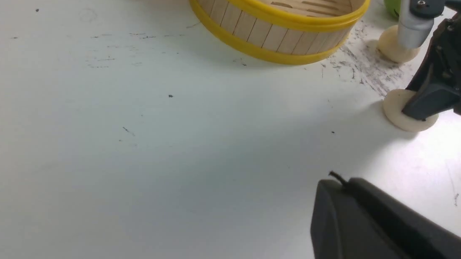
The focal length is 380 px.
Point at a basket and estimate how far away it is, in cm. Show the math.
Location: (292, 31)
Edge pixels: (194, 10), (365, 10)
Span in the image = 365 - 194 = 171 px
Real span: about 19.8 cm
Depth = focal length * real span / span in the image = 380 * 19.8 / 171 = 44.0 cm
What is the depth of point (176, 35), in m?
0.44
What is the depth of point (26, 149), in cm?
32.1
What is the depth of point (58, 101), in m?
0.35
